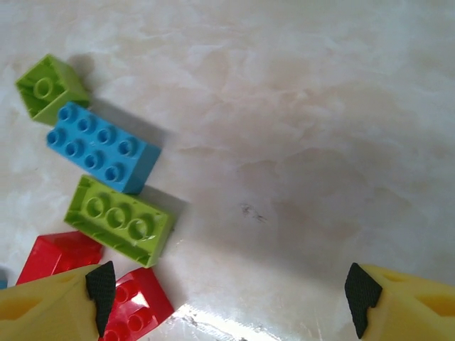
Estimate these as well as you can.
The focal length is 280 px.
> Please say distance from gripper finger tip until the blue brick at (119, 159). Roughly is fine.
10 centimeters
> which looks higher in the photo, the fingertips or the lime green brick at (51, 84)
the lime green brick at (51, 84)
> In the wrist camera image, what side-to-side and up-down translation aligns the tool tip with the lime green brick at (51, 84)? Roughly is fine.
left by 11 centimeters; up by 5 centimeters
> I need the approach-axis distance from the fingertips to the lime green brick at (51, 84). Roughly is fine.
11 centimeters
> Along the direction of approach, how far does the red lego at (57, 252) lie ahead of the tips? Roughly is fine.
5 centimeters
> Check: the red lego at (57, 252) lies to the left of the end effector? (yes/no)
yes
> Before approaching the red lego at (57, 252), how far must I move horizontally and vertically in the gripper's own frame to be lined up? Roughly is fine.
left by 9 centimeters; down by 3 centimeters
